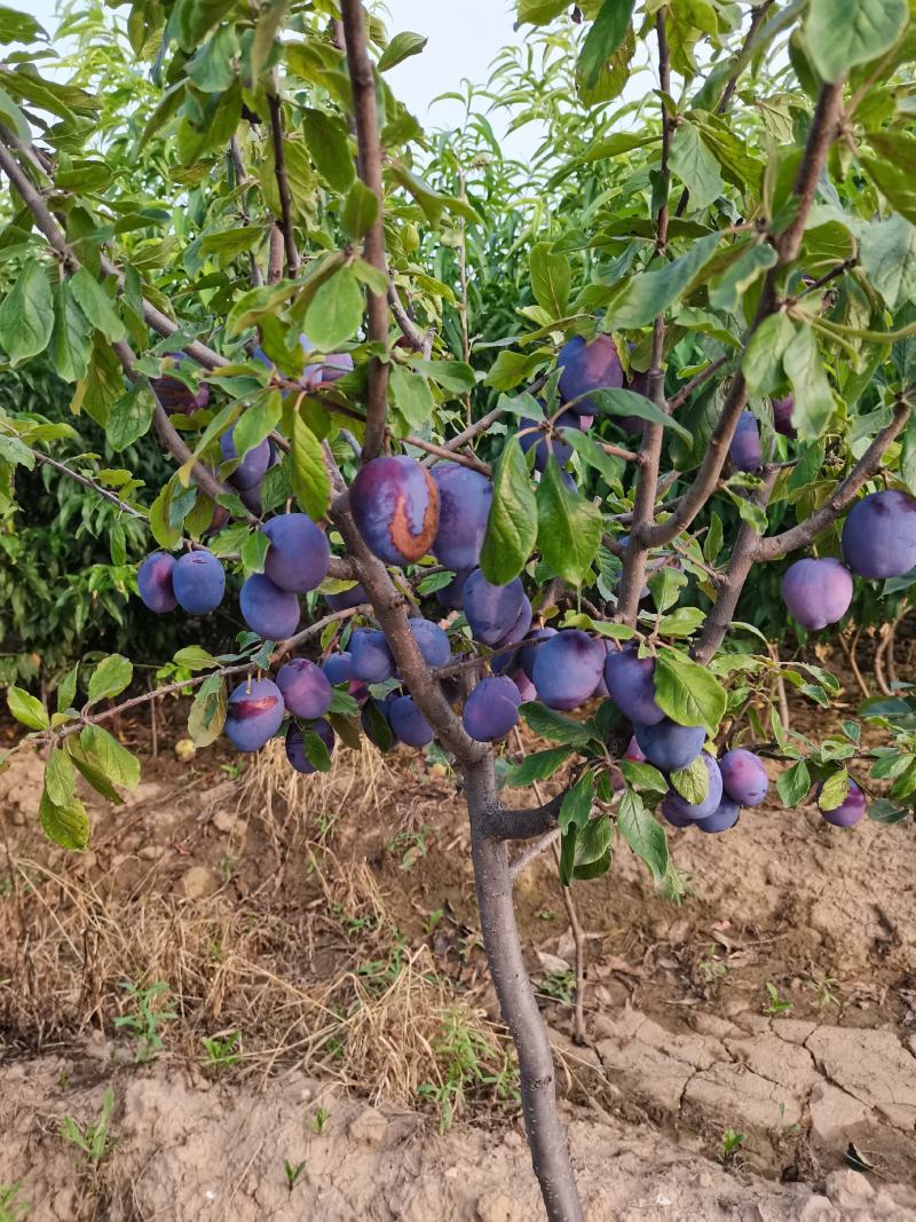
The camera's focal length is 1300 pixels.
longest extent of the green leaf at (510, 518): 0.067 meters.
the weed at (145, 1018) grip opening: 0.067 meters.
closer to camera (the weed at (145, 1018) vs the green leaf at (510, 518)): The green leaf.
